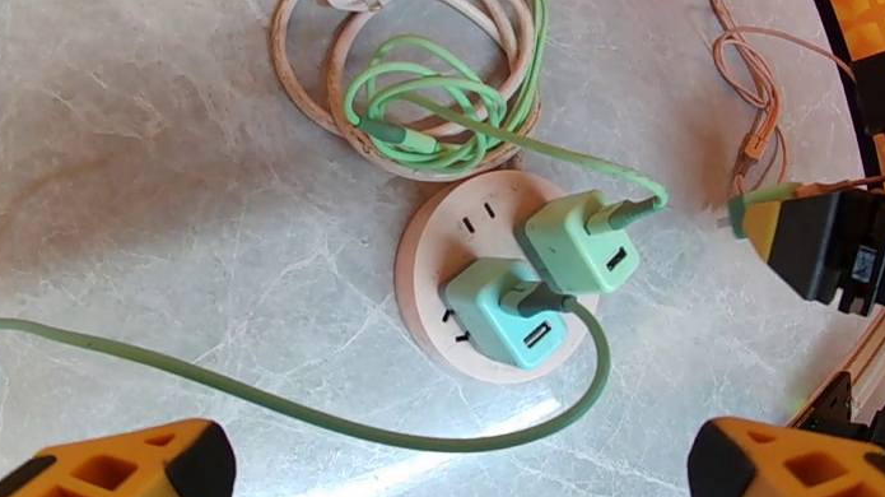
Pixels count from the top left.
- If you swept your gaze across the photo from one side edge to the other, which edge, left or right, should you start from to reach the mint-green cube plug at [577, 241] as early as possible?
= right
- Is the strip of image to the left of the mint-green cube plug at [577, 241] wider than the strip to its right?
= yes
